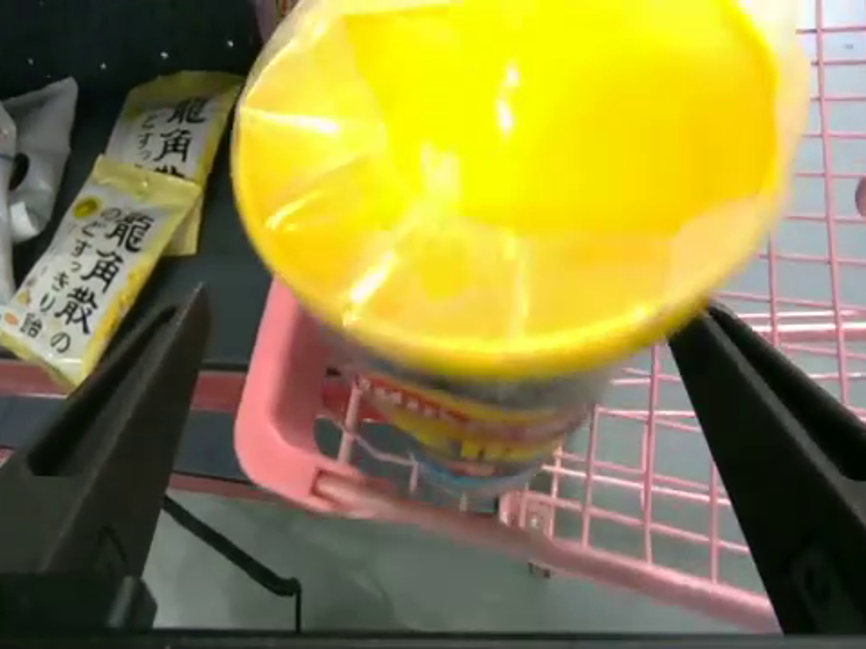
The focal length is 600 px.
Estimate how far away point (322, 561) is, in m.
0.881
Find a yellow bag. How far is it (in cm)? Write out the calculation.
Position in the image: (69, 307)
Edge pixels: (36, 363), (152, 174)
Span in pixels = √((152 − 36)² + (363 − 174)²) = 222 px
Real span ≈ 18.3 cm
Distance from the camera = focal length × real span / span in pixels = 600 × 18.3 / 222 = 49.5 cm
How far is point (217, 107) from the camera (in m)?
0.523
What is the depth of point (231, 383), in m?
0.434
